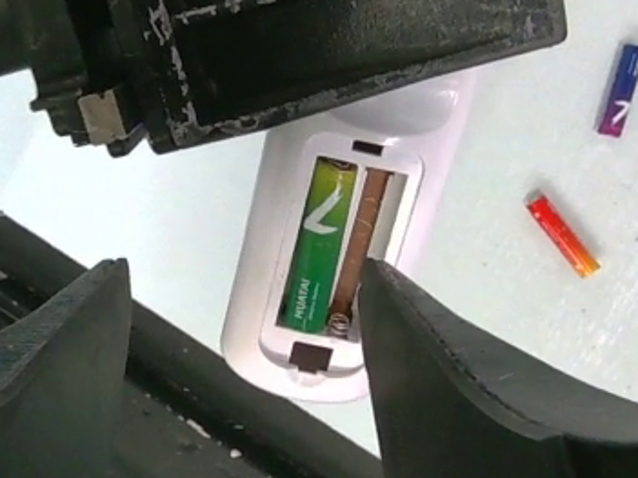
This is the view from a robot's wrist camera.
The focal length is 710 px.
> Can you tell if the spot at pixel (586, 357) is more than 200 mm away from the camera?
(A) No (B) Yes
(B) Yes
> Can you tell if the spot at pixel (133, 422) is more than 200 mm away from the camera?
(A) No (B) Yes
(B) Yes
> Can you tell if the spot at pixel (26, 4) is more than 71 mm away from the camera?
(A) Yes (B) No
(A) Yes
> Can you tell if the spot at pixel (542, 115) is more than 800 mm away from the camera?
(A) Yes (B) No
(B) No
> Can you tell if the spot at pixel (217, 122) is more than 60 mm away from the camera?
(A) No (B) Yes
(B) Yes
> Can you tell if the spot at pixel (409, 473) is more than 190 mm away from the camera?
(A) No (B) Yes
(A) No
